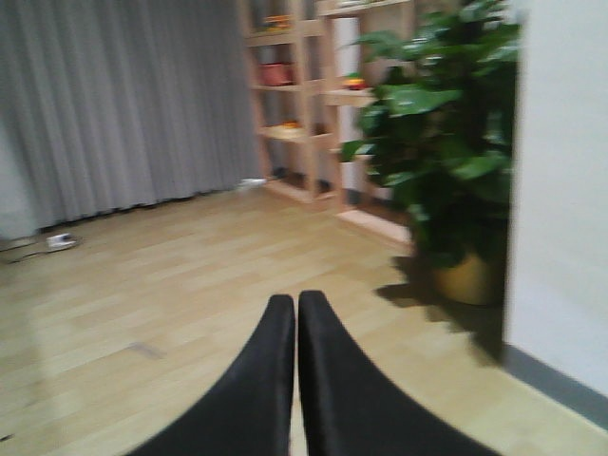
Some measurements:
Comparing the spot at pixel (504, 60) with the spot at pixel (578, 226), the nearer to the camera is the spot at pixel (578, 226).
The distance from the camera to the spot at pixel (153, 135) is 3.33 meters.
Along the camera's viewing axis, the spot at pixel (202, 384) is 1.57 meters out.
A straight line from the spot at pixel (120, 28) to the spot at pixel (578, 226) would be 2.90 meters long.
